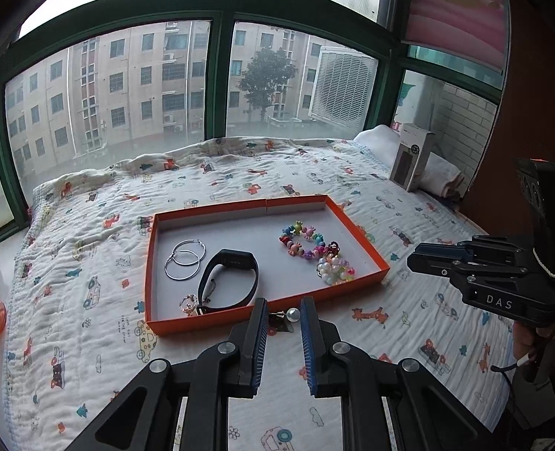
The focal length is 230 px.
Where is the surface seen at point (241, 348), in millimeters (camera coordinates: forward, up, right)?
(77, -46, -14)

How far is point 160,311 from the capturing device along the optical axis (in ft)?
0.74

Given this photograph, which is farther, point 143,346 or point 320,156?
point 320,156

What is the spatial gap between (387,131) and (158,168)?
75.7 cm

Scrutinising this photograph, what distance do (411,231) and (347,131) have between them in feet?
1.79

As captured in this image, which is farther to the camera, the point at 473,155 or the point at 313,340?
the point at 473,155

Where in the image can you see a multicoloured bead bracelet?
(296,248)

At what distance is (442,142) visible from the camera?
3.300 ft

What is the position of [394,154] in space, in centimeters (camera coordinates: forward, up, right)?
(64.7, 23.6, 37.3)

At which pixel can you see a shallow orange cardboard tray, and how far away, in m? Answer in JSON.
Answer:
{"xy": [192, 322], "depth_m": 0.203}

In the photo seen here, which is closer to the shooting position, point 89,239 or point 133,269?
point 133,269

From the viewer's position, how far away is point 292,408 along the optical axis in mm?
159

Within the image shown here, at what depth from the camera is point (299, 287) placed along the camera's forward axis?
0.28 m

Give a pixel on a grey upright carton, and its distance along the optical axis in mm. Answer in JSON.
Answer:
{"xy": [412, 160], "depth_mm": 511}

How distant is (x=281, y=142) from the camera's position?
0.65 m

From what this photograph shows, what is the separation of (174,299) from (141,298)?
46mm

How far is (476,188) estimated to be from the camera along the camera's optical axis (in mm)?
452

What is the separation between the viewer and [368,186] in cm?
54.5

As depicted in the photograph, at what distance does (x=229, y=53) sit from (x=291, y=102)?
0.25 metres

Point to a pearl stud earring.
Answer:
(293, 315)

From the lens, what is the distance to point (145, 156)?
47.0cm
